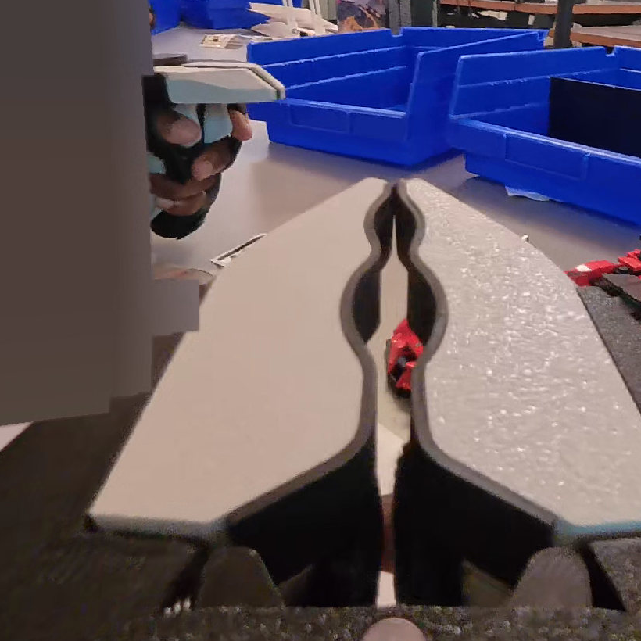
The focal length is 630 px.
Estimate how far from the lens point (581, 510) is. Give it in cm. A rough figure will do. about 7 centimeters
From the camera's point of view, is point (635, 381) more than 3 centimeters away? yes
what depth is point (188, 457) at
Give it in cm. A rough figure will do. about 8 centimeters
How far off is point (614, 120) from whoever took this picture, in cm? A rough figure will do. about 54 centimeters
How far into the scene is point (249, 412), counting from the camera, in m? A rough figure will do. about 0.08 meters
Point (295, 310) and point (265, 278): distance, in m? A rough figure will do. about 0.01 meters
